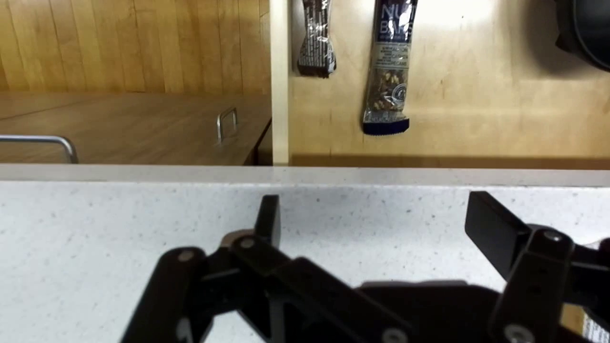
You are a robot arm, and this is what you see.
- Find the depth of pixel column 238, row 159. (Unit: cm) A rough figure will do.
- 37cm
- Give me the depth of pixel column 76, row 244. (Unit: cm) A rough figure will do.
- 23cm
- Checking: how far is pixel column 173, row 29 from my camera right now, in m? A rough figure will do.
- 1.01m
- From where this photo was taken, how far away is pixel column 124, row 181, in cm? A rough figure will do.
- 21cm
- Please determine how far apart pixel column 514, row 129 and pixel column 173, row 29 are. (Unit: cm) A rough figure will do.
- 96cm
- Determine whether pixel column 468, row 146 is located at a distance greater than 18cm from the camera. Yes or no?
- yes
